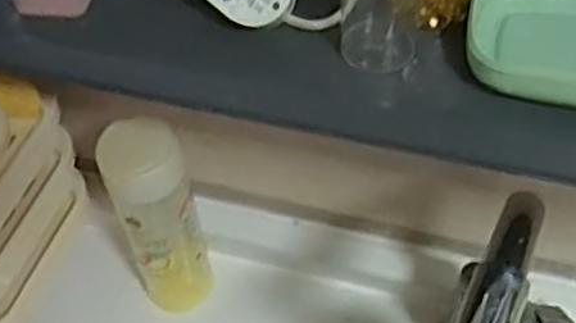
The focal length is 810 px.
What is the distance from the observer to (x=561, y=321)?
0.622 meters

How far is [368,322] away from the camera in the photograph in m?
0.694

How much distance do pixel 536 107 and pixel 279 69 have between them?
138 millimetres

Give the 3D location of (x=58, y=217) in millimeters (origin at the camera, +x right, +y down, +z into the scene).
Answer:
(-175, 42, 614)

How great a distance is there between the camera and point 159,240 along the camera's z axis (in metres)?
0.619

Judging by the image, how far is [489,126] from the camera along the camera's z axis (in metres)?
0.415

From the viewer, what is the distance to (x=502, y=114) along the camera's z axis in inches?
16.03

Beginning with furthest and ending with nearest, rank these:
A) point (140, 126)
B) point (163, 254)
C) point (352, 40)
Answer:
point (163, 254) → point (140, 126) → point (352, 40)

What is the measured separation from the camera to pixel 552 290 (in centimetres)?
65.9

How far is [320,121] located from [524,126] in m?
0.111

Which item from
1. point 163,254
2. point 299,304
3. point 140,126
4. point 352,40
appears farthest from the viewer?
point 299,304

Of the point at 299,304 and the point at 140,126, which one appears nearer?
the point at 140,126

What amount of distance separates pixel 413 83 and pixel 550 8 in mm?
89

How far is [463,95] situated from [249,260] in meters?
0.354

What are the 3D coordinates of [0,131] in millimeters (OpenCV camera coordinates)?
(-200, -21, 558)

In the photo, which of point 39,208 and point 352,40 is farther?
point 39,208

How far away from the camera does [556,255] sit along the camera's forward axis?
0.656 metres

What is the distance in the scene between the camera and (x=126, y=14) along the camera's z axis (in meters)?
0.468

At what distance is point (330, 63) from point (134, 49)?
0.112m

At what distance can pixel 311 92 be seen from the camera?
45.0 cm

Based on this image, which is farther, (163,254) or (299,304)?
(299,304)

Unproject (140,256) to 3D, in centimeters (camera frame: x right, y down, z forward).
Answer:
(-11.9, 7.7, 65.3)
